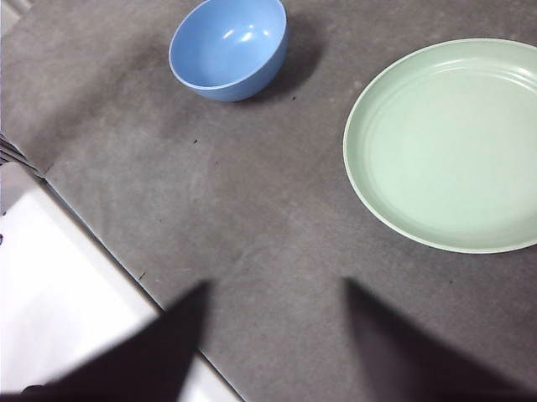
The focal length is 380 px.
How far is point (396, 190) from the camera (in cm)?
33.6
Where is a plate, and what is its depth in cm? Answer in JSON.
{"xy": [449, 142], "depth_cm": 33.7}
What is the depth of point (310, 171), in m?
0.372
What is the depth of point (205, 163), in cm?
41.6
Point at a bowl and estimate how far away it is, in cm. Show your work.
Pixel: (229, 48)
Edge pixels: (169, 51), (286, 51)
Span in pixels = 286 - 169 = 117 px
Actual span: about 13.3 cm
Depth = focal length * actual span / span in pixels = 380 * 13.3 / 117 = 43.2 cm
